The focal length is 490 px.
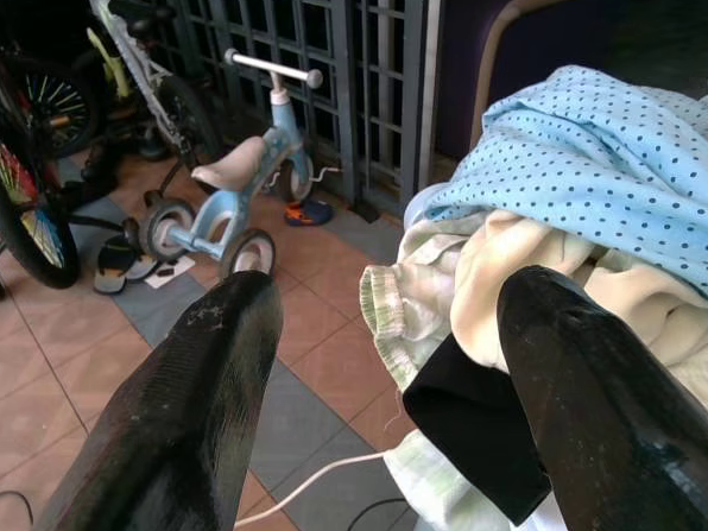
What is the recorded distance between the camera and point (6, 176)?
118.3cm

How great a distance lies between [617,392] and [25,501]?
114.1 cm

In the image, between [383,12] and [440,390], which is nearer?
[440,390]

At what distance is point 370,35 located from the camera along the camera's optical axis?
3.830 ft

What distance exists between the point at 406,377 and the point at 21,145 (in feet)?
4.426

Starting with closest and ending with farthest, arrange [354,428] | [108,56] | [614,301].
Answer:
[614,301] < [354,428] < [108,56]

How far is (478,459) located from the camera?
0.709 ft

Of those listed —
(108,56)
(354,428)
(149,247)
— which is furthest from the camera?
(108,56)

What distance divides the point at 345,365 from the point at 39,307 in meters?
0.805

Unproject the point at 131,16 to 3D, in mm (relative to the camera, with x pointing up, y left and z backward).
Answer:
(685, 612, -1328)

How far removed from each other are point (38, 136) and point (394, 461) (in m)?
1.450

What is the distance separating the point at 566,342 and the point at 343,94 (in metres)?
1.277

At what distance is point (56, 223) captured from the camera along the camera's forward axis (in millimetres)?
1244

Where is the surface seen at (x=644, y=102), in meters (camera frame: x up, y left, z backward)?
(0.076, -0.136, -0.223)

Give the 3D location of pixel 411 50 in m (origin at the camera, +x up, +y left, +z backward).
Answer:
(0.488, -0.130, -1.095)

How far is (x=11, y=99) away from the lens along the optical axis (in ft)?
4.188

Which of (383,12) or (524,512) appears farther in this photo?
(383,12)

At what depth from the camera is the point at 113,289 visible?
125.2 centimetres

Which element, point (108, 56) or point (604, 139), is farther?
point (108, 56)

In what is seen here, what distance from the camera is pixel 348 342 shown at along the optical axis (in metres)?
1.127

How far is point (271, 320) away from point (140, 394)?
0.115 feet

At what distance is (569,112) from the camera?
248 mm

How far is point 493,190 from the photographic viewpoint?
0.818 feet
